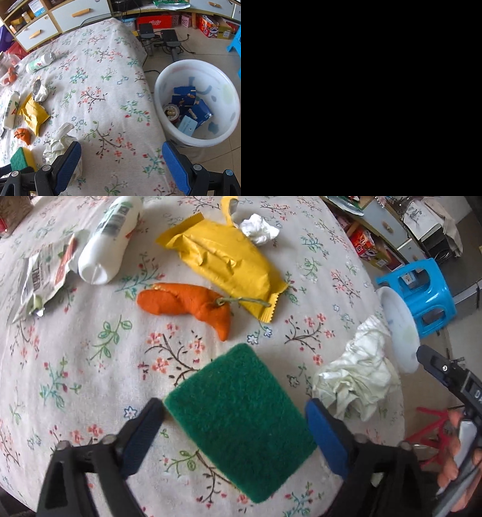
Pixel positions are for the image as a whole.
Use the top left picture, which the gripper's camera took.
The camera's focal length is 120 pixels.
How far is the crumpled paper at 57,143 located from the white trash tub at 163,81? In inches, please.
8.7 in
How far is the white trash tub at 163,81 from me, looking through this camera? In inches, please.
9.4 in
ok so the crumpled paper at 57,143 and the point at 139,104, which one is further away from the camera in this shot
the point at 139,104
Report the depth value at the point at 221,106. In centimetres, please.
22.7 cm
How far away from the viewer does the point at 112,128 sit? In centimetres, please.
18.7 cm
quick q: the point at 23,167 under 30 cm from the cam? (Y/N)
Y
